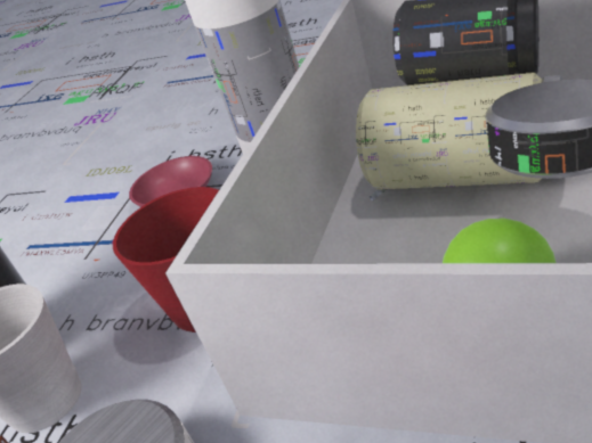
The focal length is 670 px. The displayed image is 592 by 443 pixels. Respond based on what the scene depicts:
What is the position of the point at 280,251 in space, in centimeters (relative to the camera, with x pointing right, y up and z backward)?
(-1.1, -2.0, -45.8)

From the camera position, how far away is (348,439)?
0.379 m

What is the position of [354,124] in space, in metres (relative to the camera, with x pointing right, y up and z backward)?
(0.053, 0.089, -0.612)

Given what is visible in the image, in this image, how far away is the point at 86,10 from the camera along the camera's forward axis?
52.76 inches

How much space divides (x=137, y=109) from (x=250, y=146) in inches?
18.37

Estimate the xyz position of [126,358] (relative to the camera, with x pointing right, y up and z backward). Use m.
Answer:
(-0.122, -0.099, -0.487)

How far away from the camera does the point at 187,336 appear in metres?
0.487

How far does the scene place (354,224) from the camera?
0.534 meters

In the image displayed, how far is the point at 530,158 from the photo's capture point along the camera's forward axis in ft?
1.260

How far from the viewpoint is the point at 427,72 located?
51.2 centimetres

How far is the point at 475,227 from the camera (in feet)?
1.253

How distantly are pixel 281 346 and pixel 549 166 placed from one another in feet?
0.605

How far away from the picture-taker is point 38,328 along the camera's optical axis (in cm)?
42.2

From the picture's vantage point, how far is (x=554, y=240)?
1.494ft
